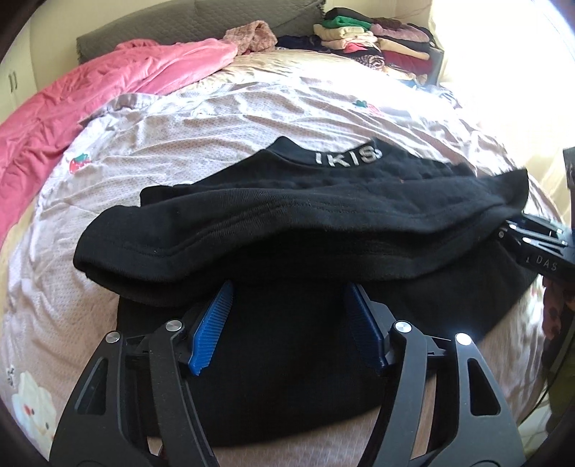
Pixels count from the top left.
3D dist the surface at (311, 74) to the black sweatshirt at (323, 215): 74.2 cm
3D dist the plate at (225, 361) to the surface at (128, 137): plate not found
